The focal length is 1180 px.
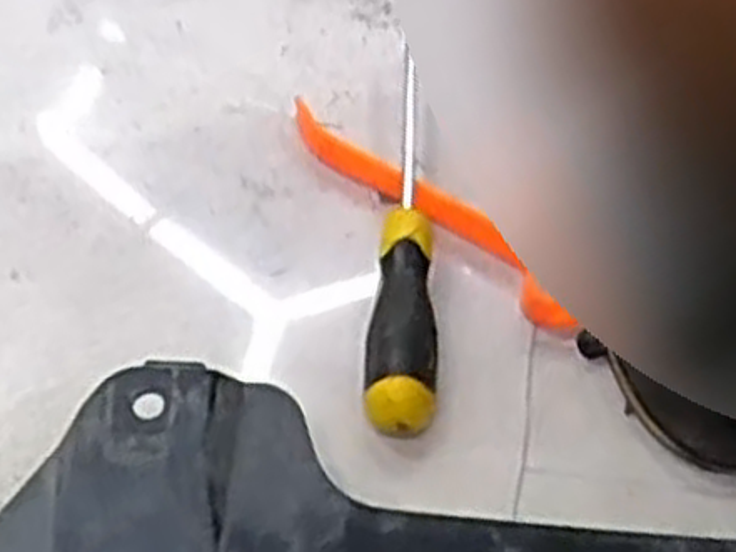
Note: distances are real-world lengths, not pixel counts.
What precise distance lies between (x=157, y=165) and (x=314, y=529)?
24.0 cm

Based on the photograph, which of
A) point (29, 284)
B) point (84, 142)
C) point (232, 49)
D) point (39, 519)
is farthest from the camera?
point (232, 49)

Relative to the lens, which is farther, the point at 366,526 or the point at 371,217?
the point at 371,217

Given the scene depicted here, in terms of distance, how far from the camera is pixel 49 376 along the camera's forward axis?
0.516 m

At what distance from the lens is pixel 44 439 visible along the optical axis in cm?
49.8

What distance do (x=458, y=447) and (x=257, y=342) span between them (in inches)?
4.01

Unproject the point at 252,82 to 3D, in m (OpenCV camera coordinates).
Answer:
(-0.065, -0.109, 0.663)

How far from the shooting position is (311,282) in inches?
22.16

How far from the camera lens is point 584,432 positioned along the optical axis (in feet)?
1.721

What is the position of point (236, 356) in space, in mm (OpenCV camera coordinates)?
(-59, 36, 533)

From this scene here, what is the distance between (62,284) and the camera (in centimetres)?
55.3

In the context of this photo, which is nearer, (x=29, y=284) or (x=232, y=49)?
(x=29, y=284)

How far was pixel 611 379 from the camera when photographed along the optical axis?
542 mm

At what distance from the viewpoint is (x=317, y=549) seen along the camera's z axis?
448 millimetres

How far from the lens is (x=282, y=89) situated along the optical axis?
0.657 metres

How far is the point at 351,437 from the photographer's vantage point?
0.510 meters

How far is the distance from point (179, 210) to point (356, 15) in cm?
18.5

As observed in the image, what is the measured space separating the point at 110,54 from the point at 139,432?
0.281 meters

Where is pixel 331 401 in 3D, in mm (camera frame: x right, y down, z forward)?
(-16, 55, 520)

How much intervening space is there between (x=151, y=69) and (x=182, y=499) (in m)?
0.298

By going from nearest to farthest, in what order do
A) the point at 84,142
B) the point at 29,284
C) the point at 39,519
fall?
the point at 39,519
the point at 29,284
the point at 84,142

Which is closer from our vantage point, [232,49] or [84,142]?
[84,142]

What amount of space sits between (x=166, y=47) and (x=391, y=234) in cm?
20.8
